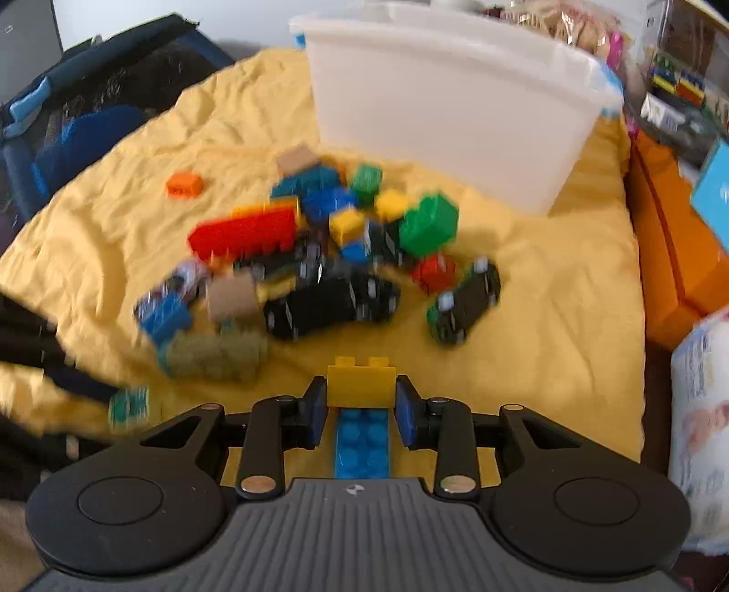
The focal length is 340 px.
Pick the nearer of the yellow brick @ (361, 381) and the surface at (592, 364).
The yellow brick @ (361, 381)
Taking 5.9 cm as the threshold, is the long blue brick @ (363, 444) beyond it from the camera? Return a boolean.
True
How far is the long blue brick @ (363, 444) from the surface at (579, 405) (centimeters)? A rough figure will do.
13 cm
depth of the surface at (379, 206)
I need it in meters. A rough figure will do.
0.24 m
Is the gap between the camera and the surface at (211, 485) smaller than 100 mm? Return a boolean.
True
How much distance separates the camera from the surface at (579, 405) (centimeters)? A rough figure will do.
16 cm
